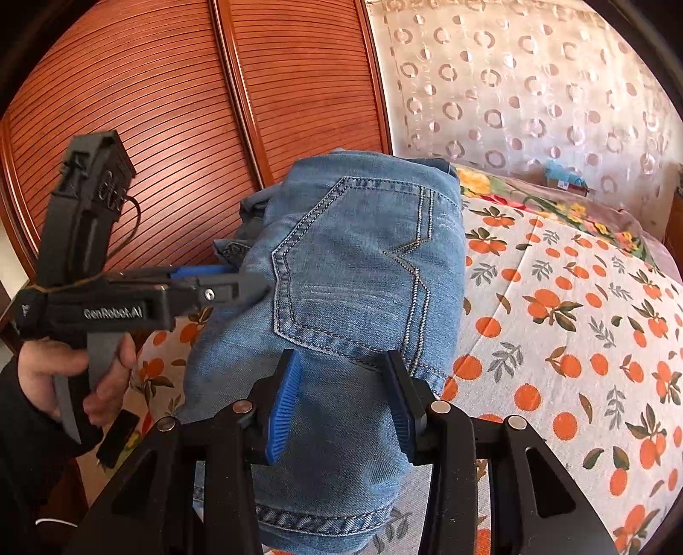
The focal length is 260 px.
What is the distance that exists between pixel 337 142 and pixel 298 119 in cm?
20.2

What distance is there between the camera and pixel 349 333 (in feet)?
0.413

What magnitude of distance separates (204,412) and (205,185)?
1.981ft

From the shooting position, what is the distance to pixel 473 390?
16.5cm

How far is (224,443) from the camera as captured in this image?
0.060m

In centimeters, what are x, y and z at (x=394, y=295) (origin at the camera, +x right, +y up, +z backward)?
(2.7, -0.3, -13.6)

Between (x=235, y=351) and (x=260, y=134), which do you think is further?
(x=260, y=134)

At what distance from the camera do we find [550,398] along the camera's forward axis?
0.140 meters

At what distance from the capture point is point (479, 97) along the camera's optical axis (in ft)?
4.318

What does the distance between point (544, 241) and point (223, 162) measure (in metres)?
0.693

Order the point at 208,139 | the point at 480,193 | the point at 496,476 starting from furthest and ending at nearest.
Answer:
1. the point at 480,193
2. the point at 208,139
3. the point at 496,476

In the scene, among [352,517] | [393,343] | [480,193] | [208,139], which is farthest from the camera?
[480,193]

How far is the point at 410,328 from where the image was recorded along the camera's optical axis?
12.7 cm

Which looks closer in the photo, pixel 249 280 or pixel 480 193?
pixel 249 280

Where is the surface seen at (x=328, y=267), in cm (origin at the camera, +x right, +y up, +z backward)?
(-0.8, 1.3, -15.2)

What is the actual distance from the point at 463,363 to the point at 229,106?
733mm

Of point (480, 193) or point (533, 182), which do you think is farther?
point (533, 182)

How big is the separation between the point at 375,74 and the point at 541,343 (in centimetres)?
121.5

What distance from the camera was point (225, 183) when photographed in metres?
0.594

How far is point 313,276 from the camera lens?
0.149 meters

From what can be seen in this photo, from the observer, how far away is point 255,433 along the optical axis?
70 millimetres

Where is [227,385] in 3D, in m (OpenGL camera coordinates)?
(-0.060, -0.049, -0.121)

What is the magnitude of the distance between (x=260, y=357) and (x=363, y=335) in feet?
0.174
